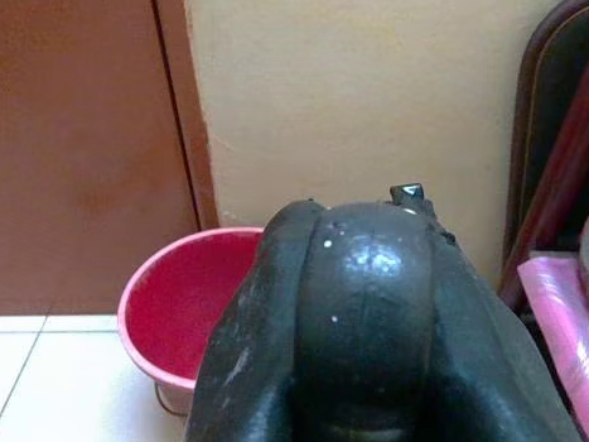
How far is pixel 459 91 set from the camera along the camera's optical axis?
25.10 inches

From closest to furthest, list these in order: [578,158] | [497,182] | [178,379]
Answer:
1. [578,158]
2. [178,379]
3. [497,182]

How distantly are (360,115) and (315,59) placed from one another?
97mm

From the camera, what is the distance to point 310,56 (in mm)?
624

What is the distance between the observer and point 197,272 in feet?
2.562

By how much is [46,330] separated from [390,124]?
72.6cm

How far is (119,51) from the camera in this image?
0.639m

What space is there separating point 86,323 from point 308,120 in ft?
1.919

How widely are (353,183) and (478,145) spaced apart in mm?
183

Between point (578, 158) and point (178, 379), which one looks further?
point (178, 379)

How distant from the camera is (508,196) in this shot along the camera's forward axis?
2.293 feet

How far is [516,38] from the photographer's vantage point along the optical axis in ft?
1.926

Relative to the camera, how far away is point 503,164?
0.705m

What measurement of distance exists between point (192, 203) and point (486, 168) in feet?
1.459

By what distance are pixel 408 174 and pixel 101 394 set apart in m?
0.618

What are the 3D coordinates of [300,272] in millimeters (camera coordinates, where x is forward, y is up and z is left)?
(65, -6, -1)

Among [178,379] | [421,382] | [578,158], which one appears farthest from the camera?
[178,379]

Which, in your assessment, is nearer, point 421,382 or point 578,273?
point 421,382

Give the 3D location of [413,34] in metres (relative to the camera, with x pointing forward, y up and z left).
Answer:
(0.595, 0.224, -0.142)

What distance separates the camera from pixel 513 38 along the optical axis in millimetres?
587

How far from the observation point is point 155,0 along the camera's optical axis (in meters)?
0.597

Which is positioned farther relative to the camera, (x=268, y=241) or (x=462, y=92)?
(x=462, y=92)

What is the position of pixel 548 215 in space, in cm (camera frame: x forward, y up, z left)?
(61.1, 0.7, -30.9)
